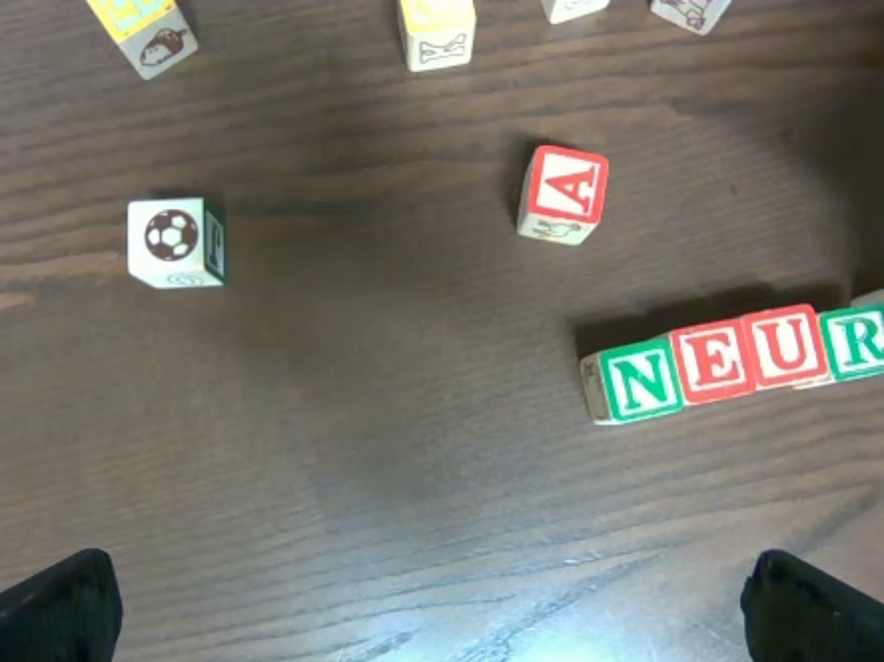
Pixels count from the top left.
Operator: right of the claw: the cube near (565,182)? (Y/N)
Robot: Y
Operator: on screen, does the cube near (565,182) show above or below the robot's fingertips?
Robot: above
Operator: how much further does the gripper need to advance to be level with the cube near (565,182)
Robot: 0.195 metres
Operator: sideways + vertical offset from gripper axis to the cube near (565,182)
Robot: 0.056 metres right / 0.023 metres up
